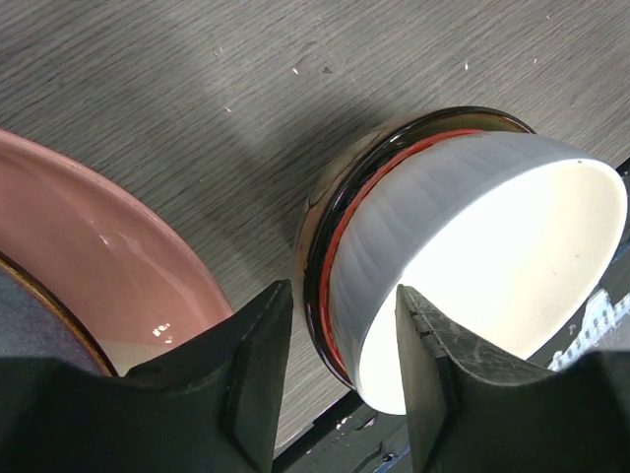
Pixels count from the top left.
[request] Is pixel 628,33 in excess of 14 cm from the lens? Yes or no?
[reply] Yes
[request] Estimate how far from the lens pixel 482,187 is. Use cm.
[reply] 11.2 cm
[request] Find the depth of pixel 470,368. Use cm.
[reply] 7.1 cm
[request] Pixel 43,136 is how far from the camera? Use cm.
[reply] 16.7 cm
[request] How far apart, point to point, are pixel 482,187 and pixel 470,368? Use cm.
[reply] 5.8 cm
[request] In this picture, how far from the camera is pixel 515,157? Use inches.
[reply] 4.6 in
